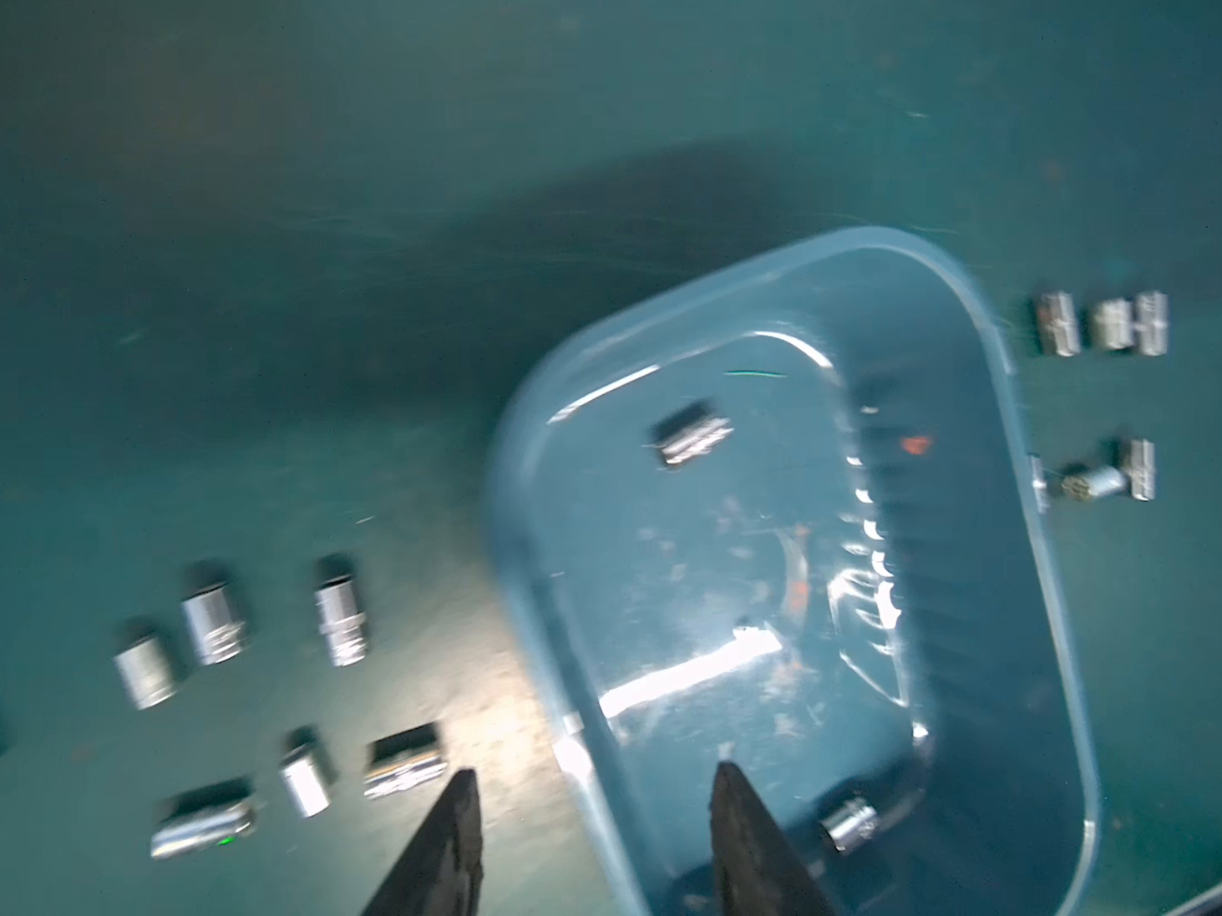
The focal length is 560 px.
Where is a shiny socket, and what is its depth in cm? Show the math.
Location: (207, 608)
Edge pixels: (203, 589), (227, 660)
Span in pixels = √((227 − 203)² + (660 − 589)²) = 75 px
True span ≈ 2.2 cm
Distance from the camera = focal length × true span ÷ span in pixels = 560 × 2.2 ÷ 75 = 16.4 cm
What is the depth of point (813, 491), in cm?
22.7
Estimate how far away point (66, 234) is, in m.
0.17
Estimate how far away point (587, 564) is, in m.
0.21
